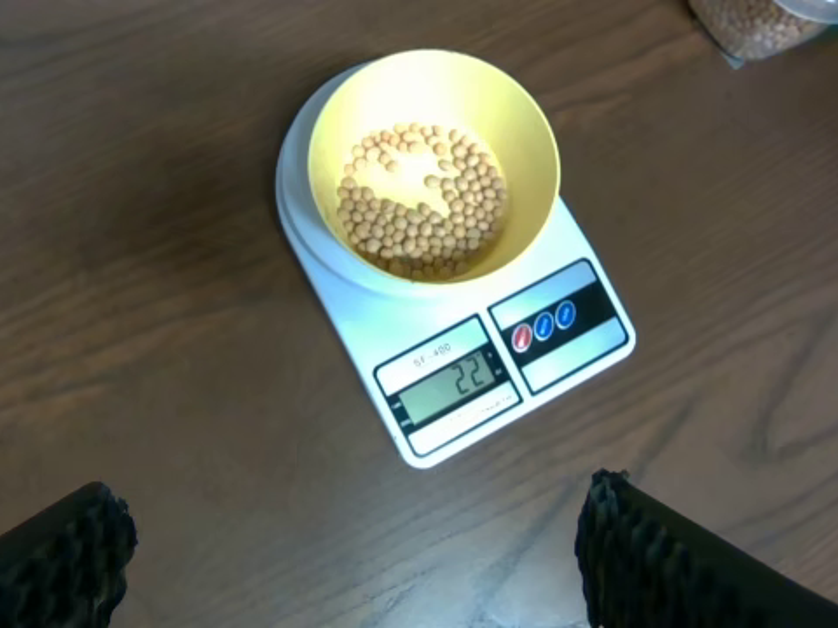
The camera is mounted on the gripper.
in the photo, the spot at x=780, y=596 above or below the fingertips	below
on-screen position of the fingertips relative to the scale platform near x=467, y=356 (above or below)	below
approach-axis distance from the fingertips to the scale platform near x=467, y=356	8 in
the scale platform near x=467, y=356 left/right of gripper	right
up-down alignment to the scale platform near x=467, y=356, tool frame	down 3 in
